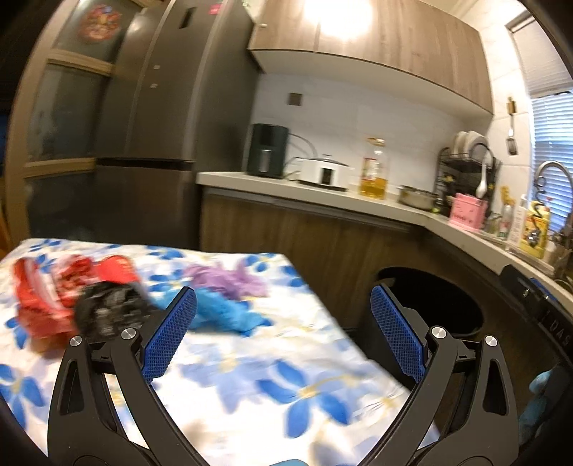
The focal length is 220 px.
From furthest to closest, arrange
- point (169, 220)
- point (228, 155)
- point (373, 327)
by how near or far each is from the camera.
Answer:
point (228, 155)
point (169, 220)
point (373, 327)

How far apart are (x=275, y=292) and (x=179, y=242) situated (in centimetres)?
63.0

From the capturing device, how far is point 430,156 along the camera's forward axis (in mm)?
1191

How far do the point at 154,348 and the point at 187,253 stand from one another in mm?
462

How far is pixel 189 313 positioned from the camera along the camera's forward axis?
98 millimetres

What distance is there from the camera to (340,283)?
35.87 inches

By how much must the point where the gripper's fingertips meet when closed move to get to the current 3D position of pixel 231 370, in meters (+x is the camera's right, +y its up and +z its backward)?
(-0.058, -0.121, -0.068)

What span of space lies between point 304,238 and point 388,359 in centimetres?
66.5

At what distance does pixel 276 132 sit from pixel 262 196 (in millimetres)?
468

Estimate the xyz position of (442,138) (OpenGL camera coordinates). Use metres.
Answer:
(1.105, 0.625, -1.137)

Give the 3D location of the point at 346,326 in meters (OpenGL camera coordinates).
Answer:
(0.308, -0.486, -0.973)

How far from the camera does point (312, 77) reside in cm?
120.1

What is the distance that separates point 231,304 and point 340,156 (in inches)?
49.14

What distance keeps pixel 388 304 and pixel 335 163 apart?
3.359ft

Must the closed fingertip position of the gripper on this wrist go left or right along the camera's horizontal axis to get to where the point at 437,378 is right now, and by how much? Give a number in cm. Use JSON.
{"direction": "right", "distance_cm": 4.8}

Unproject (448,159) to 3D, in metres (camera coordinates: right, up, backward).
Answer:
(1.052, 0.441, -1.054)

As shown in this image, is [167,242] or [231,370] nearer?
[231,370]

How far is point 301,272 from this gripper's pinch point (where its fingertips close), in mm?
814

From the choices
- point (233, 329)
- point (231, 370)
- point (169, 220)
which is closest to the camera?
point (231, 370)

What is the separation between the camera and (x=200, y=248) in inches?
38.90

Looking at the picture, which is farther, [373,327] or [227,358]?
[373,327]

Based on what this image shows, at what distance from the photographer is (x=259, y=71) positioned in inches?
46.48

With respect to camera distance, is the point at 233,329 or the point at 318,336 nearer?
the point at 233,329

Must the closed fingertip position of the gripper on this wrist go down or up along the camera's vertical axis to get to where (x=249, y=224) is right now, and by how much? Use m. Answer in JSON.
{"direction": "up", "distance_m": 0.051}

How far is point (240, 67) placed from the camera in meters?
0.93

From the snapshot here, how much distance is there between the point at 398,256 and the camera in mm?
838

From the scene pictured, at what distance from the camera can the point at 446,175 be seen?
1.15 m
